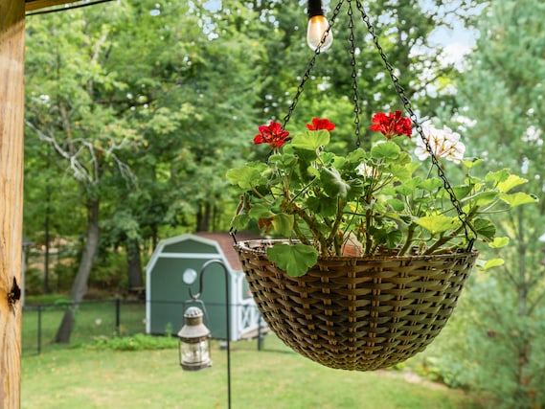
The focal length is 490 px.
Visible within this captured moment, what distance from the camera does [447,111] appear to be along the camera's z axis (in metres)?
3.60

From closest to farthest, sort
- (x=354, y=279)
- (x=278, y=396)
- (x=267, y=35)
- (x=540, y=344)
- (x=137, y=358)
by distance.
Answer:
(x=354, y=279) < (x=540, y=344) < (x=278, y=396) < (x=137, y=358) < (x=267, y=35)

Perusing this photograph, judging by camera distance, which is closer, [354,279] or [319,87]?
[354,279]

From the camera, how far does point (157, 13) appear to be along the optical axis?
593 centimetres

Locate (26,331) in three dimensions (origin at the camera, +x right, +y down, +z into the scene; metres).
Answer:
(-3.32, 1.72, 6.55)

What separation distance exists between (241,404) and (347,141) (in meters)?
3.69

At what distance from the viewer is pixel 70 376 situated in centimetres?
489

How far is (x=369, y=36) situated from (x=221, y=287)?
3.92m

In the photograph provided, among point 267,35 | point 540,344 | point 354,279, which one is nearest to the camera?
point 354,279

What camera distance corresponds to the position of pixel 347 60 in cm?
605

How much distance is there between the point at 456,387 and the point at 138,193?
4.05 m

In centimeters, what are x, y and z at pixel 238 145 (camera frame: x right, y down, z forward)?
(-41, -72, 592)

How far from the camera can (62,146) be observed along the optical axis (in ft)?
19.4

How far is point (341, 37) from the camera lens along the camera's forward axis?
19.2ft

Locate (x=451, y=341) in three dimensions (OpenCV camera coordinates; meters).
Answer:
(1.49, 1.14, 4.04)

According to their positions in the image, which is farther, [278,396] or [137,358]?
[137,358]

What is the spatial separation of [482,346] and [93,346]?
14.4 ft

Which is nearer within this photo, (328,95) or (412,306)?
(412,306)

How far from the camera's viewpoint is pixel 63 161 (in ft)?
20.7

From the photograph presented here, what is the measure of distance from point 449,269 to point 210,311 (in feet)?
19.3

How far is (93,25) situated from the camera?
18.8 feet

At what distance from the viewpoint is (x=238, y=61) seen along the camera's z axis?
5.95 metres

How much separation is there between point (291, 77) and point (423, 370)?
4050mm
